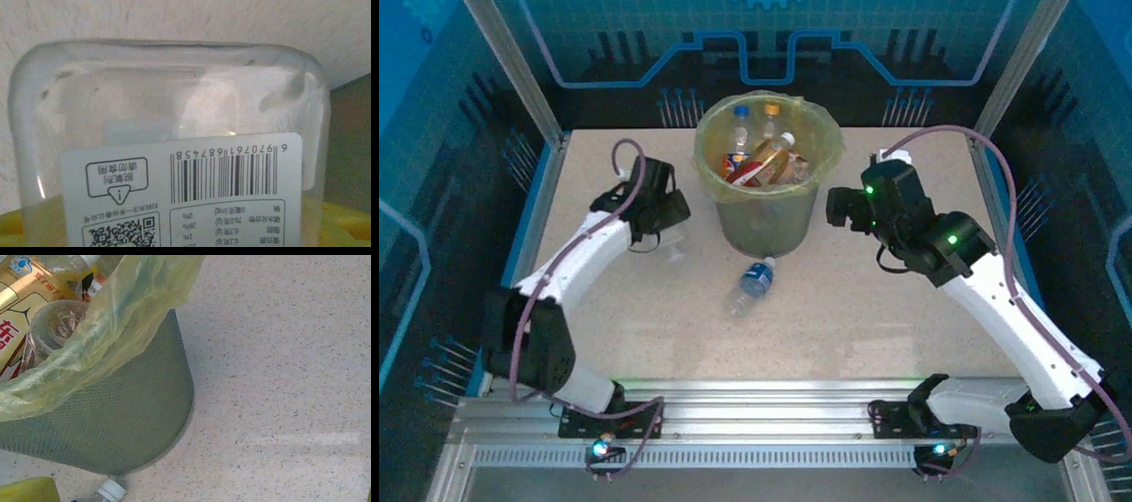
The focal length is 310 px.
Seen from the wrist camera, the bin near [94, 420] is offset from the fingertips by 8.7 centimetres left.
To be level with the bin near [94, 420], the gripper must still advance 12.9 centimetres.
